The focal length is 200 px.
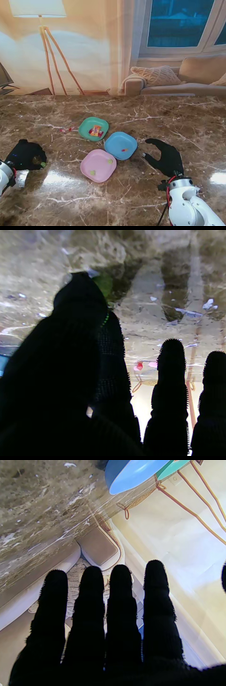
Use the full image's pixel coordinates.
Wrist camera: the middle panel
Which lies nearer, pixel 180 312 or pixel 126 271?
pixel 126 271

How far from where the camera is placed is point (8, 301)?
13.6 cm

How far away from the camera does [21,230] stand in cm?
7.6

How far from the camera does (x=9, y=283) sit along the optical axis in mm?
113

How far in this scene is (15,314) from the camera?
156 millimetres

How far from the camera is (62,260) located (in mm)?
87

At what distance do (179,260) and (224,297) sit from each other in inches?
1.43

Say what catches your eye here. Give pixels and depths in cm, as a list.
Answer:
- green candy (103, 283): 9.8 cm

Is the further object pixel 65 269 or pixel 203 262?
pixel 65 269

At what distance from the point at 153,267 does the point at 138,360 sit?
0.19m

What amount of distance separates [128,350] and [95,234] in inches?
6.16

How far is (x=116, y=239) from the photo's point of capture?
0.231 ft

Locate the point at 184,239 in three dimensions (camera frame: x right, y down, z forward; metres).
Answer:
(0.024, -0.035, 0.064)

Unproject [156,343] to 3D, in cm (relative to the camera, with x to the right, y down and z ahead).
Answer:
(4.1, 0.0, 18.0)

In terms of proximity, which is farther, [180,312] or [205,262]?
[180,312]

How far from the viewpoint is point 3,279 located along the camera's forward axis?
0.11 m

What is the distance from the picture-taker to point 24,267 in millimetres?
97
